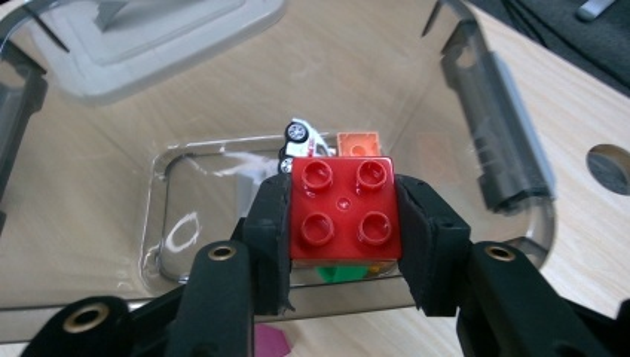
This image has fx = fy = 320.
Q1. How far into the scene is the red four-stud brick seen at x=343, y=208, counting from the camera? Reply in plain English.
A1. The red four-stud brick seen at x=343, y=208 sits about 97 millimeters away.

Q2. Roughly how far is the toy car seen at x=300, y=140 from the red four-stud brick seen at x=343, y=208 in the actual scene? Reply in plain English.
A2. ~134 millimeters

Q3. From the camera, how far is the toy car seen at x=300, y=140? Reply in plain English.
A3. Roughly 225 millimeters from the viewpoint.

Q4. Which sits in front relative to the camera, point x=624, y=268 or point x=611, y=37? Reply in plain English.
A4. That's point x=624, y=268.

Q5. What's the range from the camera to point x=437, y=323? Reply in plain English.
A5. 224 millimeters, roughly.

Q6. Need to know how much deeper point x=223, y=110 is than point x=274, y=299. Reply in plain English.
A6. That's about 213 millimeters.

